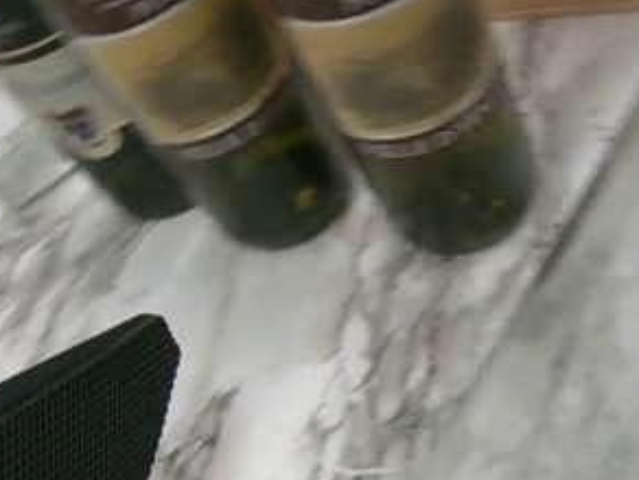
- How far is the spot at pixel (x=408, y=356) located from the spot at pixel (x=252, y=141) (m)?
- 0.111 meters
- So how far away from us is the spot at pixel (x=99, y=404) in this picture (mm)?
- 128 millimeters
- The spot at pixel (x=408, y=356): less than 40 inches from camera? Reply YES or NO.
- YES
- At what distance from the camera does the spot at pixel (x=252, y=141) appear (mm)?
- 405 millimeters
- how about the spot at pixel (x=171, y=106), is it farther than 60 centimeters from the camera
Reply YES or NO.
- NO
